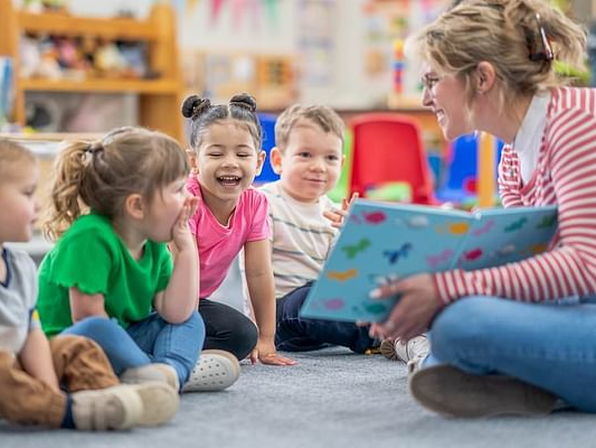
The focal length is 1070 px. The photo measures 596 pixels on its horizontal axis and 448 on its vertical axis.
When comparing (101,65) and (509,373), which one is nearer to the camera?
(509,373)

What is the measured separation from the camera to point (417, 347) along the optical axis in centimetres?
197

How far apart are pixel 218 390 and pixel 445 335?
481 millimetres

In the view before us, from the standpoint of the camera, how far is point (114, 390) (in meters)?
1.43

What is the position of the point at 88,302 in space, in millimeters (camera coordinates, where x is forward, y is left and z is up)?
(1598, 311, -117)

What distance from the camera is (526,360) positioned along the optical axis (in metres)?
1.42

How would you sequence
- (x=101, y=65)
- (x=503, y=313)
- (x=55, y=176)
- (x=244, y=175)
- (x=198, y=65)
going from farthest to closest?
1. (x=198, y=65)
2. (x=101, y=65)
3. (x=244, y=175)
4. (x=55, y=176)
5. (x=503, y=313)

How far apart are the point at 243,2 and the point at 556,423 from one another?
521cm

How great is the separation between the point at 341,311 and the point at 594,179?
38 centimetres

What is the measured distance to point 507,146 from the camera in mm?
1740

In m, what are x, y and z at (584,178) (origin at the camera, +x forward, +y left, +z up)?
(1.42, -0.38, 0.06)

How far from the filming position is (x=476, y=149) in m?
5.08

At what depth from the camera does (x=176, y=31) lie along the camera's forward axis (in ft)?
17.0

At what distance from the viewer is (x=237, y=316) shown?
1.98 meters

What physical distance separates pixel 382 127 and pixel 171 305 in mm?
2940

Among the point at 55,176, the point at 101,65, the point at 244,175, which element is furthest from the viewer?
the point at 101,65

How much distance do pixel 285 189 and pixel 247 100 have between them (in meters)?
0.29

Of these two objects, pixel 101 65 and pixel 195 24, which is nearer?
pixel 101 65

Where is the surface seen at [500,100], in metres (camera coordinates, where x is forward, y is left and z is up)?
(1.56, -0.30, 0.18)

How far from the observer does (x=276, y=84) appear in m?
6.49

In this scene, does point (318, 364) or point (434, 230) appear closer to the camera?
point (434, 230)

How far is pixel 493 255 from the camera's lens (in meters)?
1.50

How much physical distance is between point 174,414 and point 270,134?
2.37 m
